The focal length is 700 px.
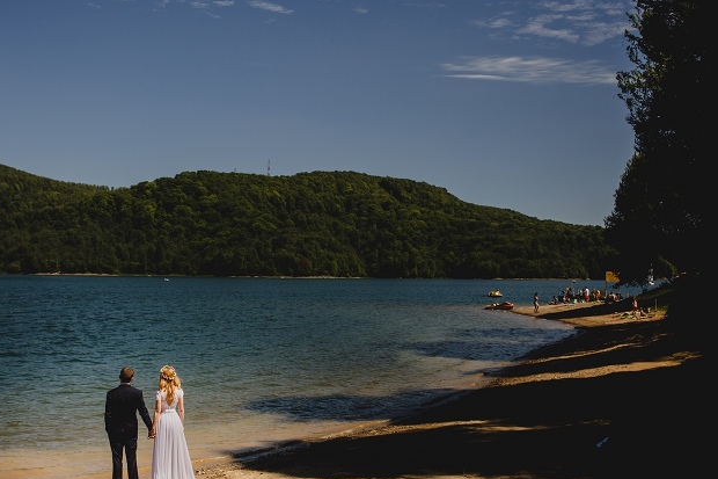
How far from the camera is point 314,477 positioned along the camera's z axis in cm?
1365

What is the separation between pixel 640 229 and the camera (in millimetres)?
55971

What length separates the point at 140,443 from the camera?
60.2 ft

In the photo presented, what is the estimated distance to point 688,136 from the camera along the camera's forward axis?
917 inches

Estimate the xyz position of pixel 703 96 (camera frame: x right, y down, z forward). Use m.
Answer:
(7.86, -3.26, 16.25)

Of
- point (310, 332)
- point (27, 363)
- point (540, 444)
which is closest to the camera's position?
point (540, 444)

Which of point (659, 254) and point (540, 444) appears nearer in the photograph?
point (540, 444)

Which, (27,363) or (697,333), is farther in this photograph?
(27,363)

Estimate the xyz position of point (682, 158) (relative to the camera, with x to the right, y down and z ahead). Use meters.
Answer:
(12.34, -3.10, 27.18)

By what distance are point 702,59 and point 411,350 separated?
2679 cm

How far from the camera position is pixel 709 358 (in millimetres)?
12516

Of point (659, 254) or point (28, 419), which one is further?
point (659, 254)

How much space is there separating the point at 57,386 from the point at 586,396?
21286 mm

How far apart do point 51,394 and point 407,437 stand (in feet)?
54.5

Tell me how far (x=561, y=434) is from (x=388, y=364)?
69.4 feet

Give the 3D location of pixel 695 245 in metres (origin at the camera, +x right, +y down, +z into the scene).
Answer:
(9.70, 0.16, 20.65)

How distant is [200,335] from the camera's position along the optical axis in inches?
2149

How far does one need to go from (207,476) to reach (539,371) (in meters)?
18.3

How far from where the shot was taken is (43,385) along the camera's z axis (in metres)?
29.6

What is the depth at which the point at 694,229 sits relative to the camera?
3075 cm

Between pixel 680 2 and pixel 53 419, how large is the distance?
27070 mm

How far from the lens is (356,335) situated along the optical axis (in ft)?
175

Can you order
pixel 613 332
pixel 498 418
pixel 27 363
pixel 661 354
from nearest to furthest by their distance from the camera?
pixel 498 418, pixel 661 354, pixel 27 363, pixel 613 332
